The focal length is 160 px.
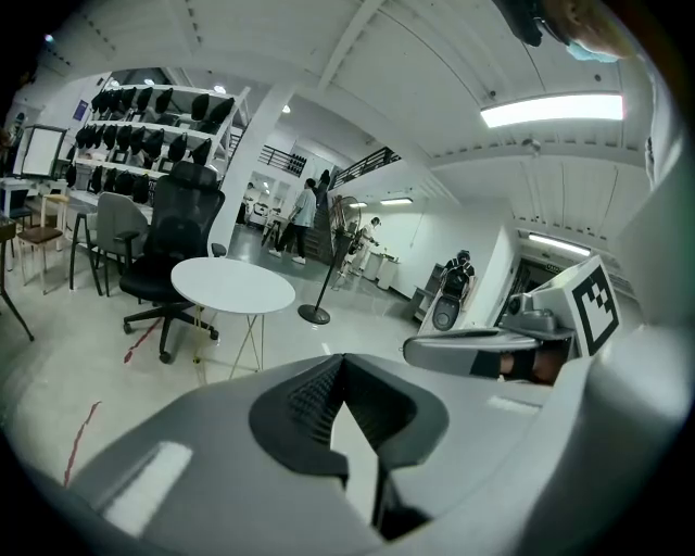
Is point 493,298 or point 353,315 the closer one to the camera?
point 353,315

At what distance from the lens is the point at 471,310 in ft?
8.080

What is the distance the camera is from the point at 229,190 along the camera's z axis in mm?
1429

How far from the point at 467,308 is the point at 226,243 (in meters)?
3.711

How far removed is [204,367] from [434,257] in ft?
12.854

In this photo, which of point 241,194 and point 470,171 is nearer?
point 241,194

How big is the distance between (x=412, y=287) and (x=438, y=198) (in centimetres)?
231.0

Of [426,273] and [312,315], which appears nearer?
[312,315]

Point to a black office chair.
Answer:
(174, 250)

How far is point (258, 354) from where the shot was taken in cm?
103.6

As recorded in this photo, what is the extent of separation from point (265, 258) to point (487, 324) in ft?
16.232

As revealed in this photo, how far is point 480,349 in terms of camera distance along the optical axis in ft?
0.299

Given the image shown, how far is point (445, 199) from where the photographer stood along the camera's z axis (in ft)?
10.795

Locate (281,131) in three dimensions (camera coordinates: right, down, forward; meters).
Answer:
(-2.798, -6.384, 5.592)

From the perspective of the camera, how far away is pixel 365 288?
3.221 meters

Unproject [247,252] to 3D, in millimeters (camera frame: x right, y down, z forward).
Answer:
(-1523, -355, 2310)

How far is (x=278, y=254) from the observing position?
3.046 metres

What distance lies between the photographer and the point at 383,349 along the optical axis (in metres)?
1.799
